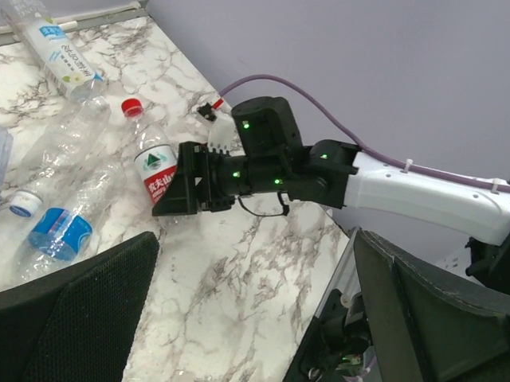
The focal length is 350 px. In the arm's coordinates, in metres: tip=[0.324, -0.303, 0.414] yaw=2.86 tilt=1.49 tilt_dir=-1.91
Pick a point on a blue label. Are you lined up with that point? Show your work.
Blue label: at (58, 224)
Where the gripper would land if it went straight down: (74, 360)
Error right in the image ~ -0.069 m
Error up in the image ~ 0.138 m
Image right, in the arm's axes = (cos(yaw), sin(yaw)) = (cos(2.86), sin(2.86)) = (-0.961, 0.278)
Image up, in the arm's axes = (-sin(yaw), cos(yaw)) = (-0.278, -0.961)
Move = error right * image right + error up * image up = -0.069 * (-0.961, 0.278) + 0.138 * (-0.278, -0.961) = (0.028, -0.152) m
Target = tip + move = (0.324, -0.303) + (0.028, -0.152) = (0.352, -0.455) m
Distance to move = sqrt(0.028**2 + (-0.152)**2) = 0.155 m
Lined up (within 0.02 m)? 0.155 >= 0.02, so no
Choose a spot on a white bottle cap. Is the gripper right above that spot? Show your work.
White bottle cap: at (25, 202)
Where the gripper would land if it went straight down: (74, 360)
Error right in the image ~ -0.111 m
Error up in the image ~ 0.164 m
Image right, in the arm's axes = (cos(yaw), sin(yaw)) = (cos(2.86), sin(2.86)) = (-0.961, 0.278)
Image up, in the arm's axes = (-sin(yaw), cos(yaw)) = (-0.278, -0.961)
Move = error right * image right + error up * image up = -0.111 * (-0.961, 0.278) + 0.164 * (-0.278, -0.961) = (0.061, -0.188) m
Target = tip + move = (0.324, -0.303) + (0.061, -0.188) = (0.385, -0.491) m
Distance to move = sqrt(0.061**2 + (-0.188)**2) = 0.198 m
Lined up (within 0.02 m)? 0.198 >= 0.02, so no
